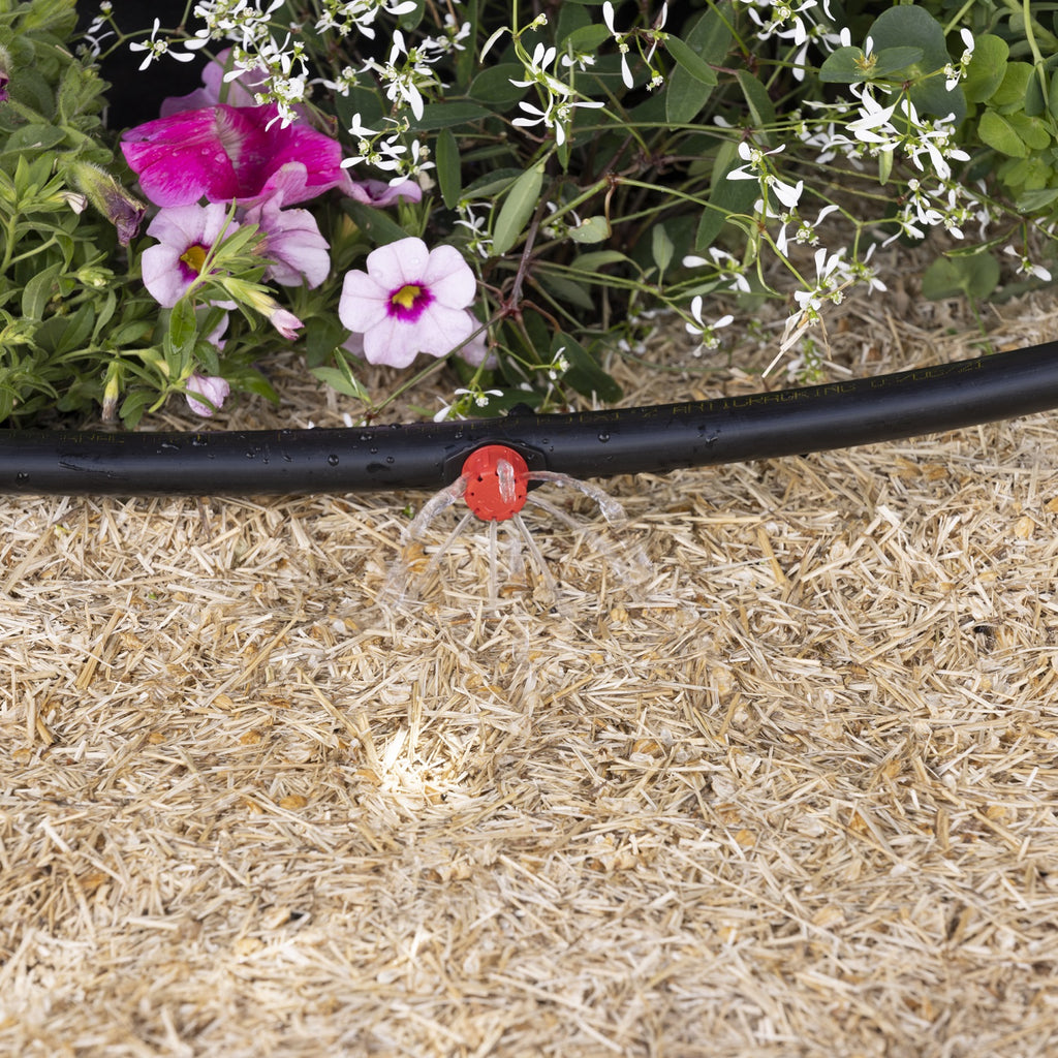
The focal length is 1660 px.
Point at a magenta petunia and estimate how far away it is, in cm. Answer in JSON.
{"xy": [231, 157], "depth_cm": 47.5}
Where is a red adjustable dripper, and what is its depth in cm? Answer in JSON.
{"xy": [495, 483], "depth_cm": 44.9}
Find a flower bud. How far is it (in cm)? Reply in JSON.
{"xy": [111, 199], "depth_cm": 44.4}
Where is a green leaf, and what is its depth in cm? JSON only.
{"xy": [867, 63], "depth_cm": 43.3}
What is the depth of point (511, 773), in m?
0.42
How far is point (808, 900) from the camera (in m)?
0.39
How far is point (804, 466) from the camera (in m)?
0.49
